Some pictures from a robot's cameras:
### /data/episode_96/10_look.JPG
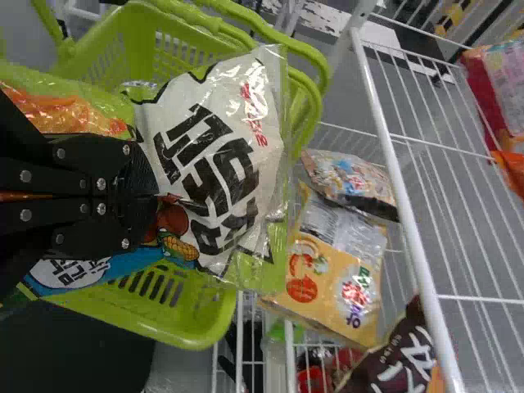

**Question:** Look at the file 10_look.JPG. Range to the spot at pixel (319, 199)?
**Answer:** Somewhere near 535 mm.

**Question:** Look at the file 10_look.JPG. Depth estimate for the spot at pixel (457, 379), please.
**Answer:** Its depth is about 206 mm.

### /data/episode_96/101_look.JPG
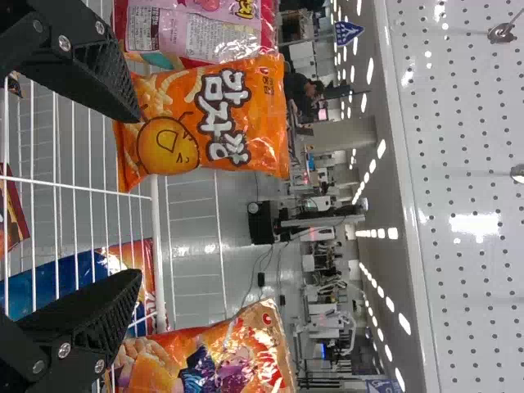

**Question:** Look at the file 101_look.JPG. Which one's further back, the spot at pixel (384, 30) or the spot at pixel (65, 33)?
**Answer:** Farther: the spot at pixel (384, 30)

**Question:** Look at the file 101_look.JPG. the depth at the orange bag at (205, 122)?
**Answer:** About 398 mm from the camera.

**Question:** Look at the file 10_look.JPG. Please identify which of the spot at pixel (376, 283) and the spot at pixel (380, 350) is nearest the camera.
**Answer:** It looks like the spot at pixel (380, 350) is nearer.

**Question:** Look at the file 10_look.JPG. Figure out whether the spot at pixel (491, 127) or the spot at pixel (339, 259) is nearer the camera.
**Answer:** The spot at pixel (491, 127) is closer.

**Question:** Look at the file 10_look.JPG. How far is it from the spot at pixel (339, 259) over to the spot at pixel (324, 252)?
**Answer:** My estimate is 25 mm.

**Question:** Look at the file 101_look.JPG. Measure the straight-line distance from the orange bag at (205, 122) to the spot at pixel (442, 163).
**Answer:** Around 295 mm.

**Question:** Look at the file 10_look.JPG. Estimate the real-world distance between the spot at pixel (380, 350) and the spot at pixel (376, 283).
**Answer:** 98 mm or so.

